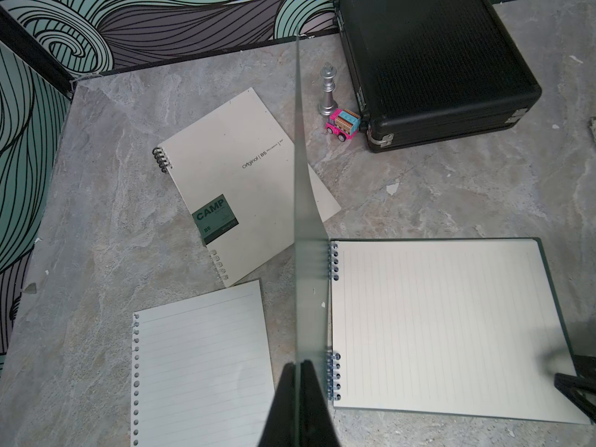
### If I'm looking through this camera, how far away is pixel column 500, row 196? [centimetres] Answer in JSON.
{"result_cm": 33.5}

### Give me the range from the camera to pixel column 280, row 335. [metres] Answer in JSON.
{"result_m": 0.306}

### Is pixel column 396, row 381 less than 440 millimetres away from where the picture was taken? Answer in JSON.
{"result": true}

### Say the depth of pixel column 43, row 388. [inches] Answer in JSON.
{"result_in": 12.5}

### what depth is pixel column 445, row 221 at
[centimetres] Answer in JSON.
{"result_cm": 33.2}

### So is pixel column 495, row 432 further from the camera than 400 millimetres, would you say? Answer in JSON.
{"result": false}

